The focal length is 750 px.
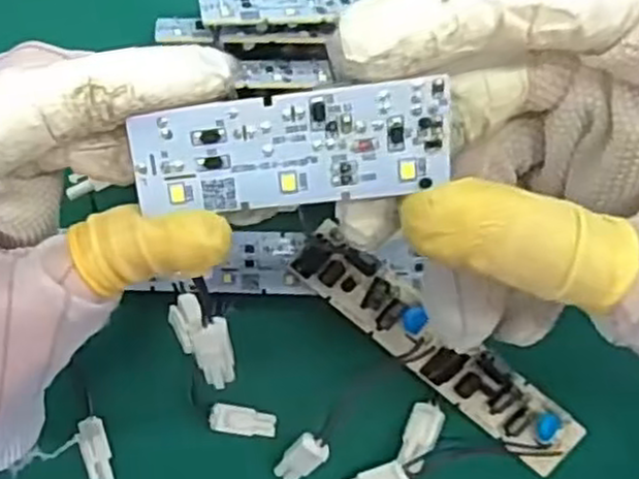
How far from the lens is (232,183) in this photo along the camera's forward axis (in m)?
0.16

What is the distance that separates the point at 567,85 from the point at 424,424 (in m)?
0.17

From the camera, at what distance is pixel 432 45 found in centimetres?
15.2

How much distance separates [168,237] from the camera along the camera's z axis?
15.8 centimetres

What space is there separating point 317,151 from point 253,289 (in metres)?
0.14

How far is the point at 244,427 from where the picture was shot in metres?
0.29

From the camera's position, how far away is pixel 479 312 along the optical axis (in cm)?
19.2

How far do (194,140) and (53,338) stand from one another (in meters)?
0.06

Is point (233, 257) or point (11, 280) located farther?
point (233, 257)

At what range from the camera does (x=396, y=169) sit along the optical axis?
163 millimetres

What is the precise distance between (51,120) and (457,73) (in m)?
0.09

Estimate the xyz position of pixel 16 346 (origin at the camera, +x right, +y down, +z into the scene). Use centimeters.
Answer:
(-7.1, 2.5, 16.3)

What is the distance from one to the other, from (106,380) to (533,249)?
0.600 ft

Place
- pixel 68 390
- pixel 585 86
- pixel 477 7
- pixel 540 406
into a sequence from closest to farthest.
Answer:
pixel 477 7 → pixel 585 86 → pixel 68 390 → pixel 540 406

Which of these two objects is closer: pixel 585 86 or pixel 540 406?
pixel 585 86

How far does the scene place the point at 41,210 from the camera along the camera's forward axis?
168 millimetres

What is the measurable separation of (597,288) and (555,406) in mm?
169

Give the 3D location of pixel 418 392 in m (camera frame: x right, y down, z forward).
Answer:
(0.035, 0.060, 0.314)

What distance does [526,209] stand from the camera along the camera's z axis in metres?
0.16

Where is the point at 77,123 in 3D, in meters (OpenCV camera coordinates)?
(-0.050, -0.024, 0.147)

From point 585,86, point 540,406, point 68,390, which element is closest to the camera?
point 585,86

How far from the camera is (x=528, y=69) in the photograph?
174 mm

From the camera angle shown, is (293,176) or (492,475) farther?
(492,475)
